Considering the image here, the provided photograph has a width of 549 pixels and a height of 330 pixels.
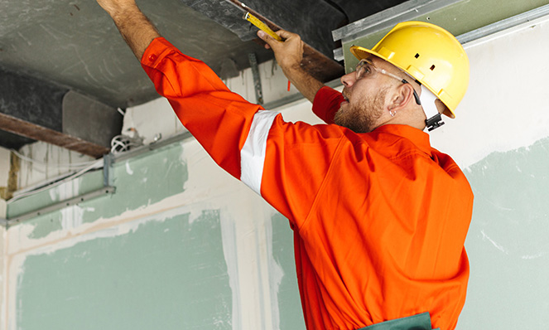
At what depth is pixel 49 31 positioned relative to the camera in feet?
9.16

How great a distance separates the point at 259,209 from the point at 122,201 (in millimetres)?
894

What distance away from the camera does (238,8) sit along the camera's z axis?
7.56 ft

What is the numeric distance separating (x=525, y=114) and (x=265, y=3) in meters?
1.02

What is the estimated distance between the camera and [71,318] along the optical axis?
10.9 feet

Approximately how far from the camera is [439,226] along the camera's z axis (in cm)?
156

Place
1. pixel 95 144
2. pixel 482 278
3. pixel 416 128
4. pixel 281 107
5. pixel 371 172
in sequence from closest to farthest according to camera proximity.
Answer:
pixel 371 172, pixel 416 128, pixel 482 278, pixel 281 107, pixel 95 144

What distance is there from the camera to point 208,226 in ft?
9.84

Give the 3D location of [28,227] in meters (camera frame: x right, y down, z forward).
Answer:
(-1.41, 0.36, 3.69)

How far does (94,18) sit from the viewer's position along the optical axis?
2.72 meters

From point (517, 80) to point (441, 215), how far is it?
0.93 metres

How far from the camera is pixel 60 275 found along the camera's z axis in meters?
3.44

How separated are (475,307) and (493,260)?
6.7 inches

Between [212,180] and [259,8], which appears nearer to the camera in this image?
[259,8]

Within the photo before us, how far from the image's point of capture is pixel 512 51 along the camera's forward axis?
2.30m

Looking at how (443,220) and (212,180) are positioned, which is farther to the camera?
(212,180)

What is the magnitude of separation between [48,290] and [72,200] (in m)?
0.50

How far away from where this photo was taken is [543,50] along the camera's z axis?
2.24 m

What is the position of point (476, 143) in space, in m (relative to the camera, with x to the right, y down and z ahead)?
(0.72, -0.08, 2.29)

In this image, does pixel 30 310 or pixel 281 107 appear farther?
pixel 30 310

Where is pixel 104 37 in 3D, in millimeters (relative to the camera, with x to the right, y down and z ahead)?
(-757, -566, 2879)

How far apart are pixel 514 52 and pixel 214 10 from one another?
1085 millimetres

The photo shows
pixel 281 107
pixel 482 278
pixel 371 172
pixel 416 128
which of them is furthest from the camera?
pixel 281 107
